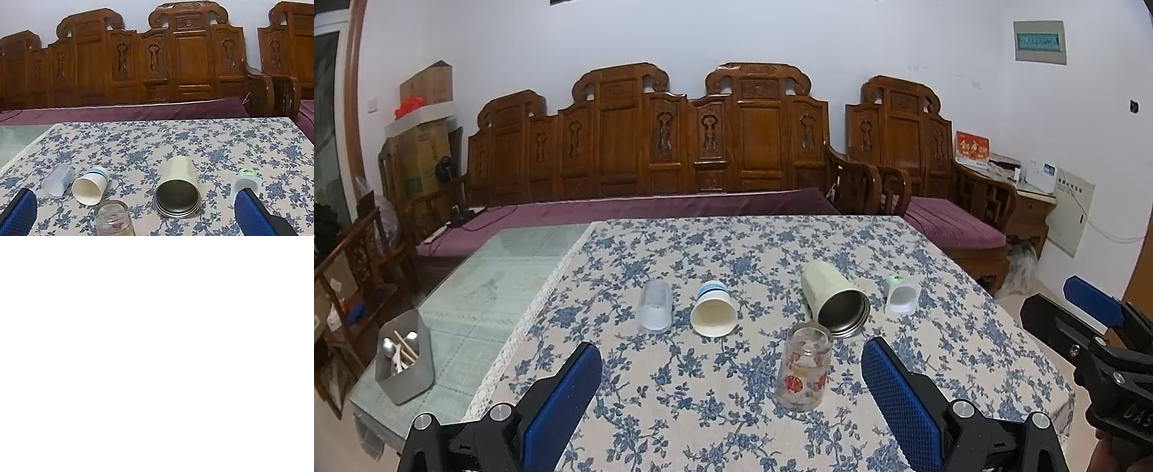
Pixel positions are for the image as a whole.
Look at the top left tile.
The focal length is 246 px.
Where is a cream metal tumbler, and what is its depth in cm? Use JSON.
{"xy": [177, 187], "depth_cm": 47.4}
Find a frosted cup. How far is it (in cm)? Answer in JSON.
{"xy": [58, 181], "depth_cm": 55.1}
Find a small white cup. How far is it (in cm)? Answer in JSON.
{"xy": [246, 181], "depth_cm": 45.2}
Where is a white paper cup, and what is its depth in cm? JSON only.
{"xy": [90, 187], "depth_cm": 51.7}
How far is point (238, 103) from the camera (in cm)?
135.8
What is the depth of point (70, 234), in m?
0.439
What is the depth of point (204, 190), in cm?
52.5
